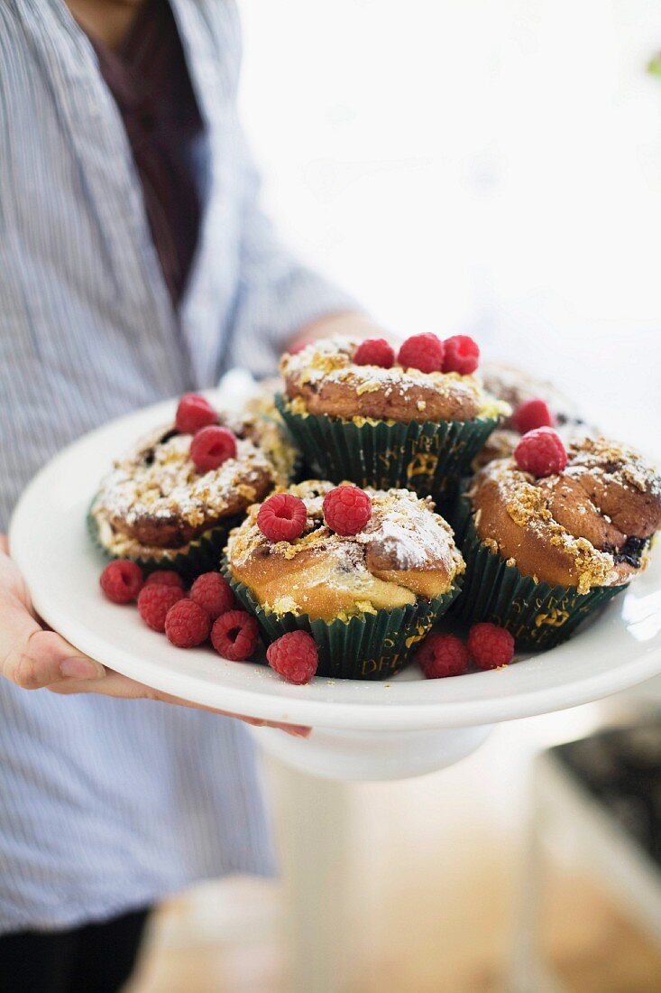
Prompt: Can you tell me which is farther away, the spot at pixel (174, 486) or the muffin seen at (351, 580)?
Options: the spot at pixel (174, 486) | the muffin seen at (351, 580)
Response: the spot at pixel (174, 486)

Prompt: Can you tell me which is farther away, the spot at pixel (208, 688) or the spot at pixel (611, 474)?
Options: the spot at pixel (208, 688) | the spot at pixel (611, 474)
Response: the spot at pixel (611, 474)

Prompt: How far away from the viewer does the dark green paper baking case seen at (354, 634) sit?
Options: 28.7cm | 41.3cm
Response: 41.3cm

